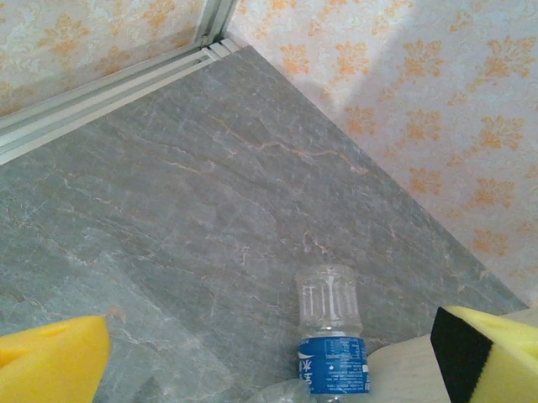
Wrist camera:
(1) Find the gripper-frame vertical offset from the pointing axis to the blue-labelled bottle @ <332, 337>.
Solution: Down by 0.172 m
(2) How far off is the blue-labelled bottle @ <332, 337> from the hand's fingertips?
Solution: About 0.235 m
